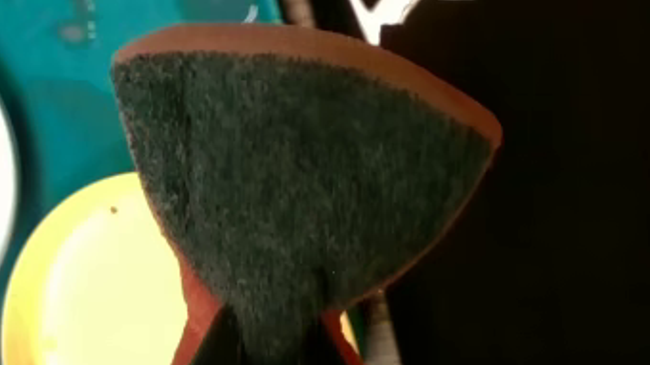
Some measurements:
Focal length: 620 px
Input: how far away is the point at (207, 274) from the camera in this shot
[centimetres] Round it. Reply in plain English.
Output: The point at (207, 274) has a depth from the camera of 9 cm.
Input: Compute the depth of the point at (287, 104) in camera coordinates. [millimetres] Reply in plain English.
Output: Seen from the camera, the point at (287, 104) lies at a depth of 85 mm.
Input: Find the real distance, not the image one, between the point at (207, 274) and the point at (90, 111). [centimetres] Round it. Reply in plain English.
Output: The point at (207, 274) and the point at (90, 111) sit about 24 cm from each other.
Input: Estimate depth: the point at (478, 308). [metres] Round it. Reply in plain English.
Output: The point at (478, 308) appears at a camera distance of 0.29 m.
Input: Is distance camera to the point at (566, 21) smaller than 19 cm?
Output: no
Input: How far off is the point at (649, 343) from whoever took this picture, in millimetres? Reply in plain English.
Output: The range from the camera to the point at (649, 343) is 277 mm.
